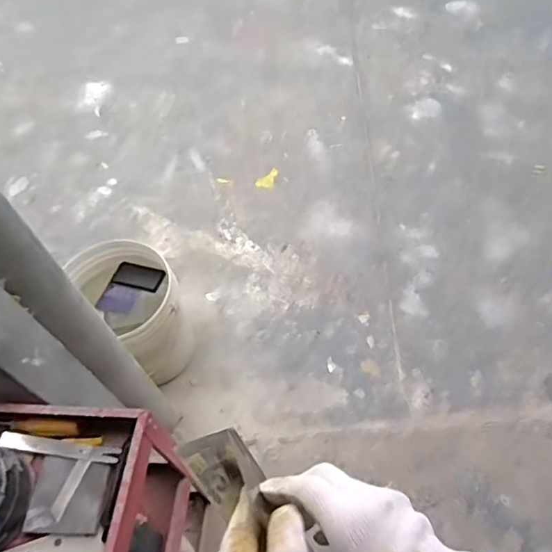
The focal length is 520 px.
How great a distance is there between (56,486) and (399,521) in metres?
0.616

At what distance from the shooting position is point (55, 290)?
0.906 m

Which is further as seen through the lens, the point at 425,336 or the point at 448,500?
the point at 425,336

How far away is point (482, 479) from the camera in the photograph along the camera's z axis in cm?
134.1

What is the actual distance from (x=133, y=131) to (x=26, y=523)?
1.686 metres

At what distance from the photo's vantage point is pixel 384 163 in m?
1.940

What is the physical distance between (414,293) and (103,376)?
0.997 m

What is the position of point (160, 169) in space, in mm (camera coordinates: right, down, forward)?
(-418, -404, 2073)

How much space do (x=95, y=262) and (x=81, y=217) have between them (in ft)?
1.821

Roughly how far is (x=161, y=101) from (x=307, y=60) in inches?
25.61

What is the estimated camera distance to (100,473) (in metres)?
0.806

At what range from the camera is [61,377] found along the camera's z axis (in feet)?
3.033

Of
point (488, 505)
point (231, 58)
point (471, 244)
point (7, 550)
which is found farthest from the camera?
point (231, 58)

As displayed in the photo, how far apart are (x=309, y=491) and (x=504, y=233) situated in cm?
149.7

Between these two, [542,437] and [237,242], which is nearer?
[542,437]

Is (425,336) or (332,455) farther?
(425,336)

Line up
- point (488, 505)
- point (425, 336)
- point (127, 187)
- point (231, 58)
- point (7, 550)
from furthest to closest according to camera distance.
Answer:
point (231, 58) → point (127, 187) → point (425, 336) → point (488, 505) → point (7, 550)

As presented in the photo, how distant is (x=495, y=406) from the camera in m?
1.487

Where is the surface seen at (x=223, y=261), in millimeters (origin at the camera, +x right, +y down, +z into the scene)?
(-166, -49, 1832)

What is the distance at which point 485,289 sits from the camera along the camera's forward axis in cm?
169.4

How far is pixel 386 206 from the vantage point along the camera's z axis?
186.6 cm

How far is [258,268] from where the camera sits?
180.3 cm

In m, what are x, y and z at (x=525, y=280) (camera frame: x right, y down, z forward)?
(0.829, 0.014, 1.633)
